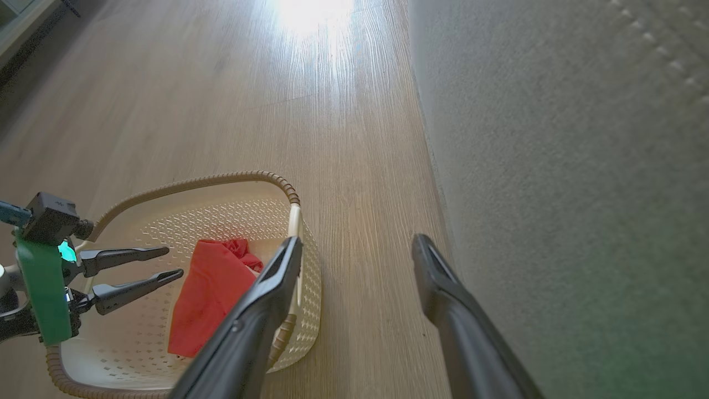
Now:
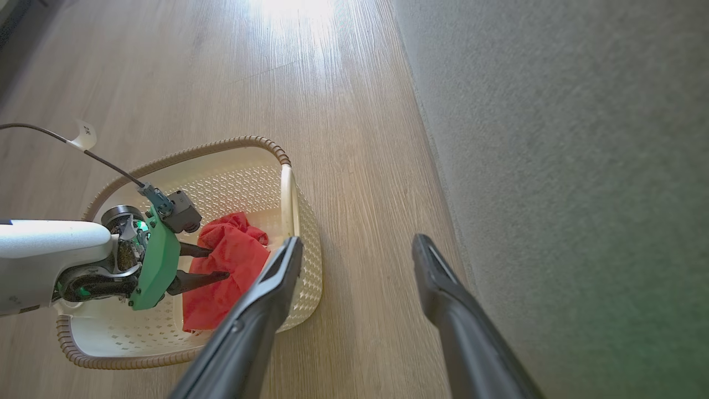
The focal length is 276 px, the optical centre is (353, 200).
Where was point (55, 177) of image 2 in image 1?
[64, 183]
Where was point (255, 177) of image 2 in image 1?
[263, 208]
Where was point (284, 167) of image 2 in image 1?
[294, 207]
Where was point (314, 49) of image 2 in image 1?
[331, 84]
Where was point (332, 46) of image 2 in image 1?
[347, 83]
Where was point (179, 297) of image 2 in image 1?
[170, 319]
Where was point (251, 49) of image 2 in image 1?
[270, 79]
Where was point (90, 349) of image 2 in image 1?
[77, 374]
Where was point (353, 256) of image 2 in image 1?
[353, 295]
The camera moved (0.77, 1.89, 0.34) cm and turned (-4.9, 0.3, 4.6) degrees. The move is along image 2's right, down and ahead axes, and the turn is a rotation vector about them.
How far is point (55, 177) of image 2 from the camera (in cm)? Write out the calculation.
In image 1: (64, 183)
Lens distortion: too large to triangulate
Depth by eye: about 67.5 cm
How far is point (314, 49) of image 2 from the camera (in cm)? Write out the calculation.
In image 1: (331, 84)
Lens distortion: small
With the camera's turn undone = (331, 84) rotated by (4.9, -0.3, -4.6) degrees = (318, 57)
Disparity in y = 57 - 49 = 8 px, too small to triangulate
Depth by eye: about 59.7 cm
